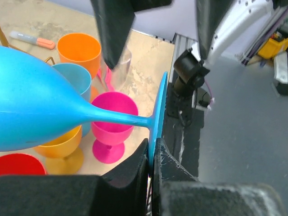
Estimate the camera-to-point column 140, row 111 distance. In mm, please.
about 543 mm
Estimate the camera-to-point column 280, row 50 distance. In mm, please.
about 745 mm
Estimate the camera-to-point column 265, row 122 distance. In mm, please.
about 601 mm
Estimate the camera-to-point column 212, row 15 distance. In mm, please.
about 115 mm
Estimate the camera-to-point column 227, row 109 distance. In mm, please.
about 600 mm
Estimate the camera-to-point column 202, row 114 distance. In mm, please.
about 567 mm
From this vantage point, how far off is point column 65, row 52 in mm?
about 418 mm
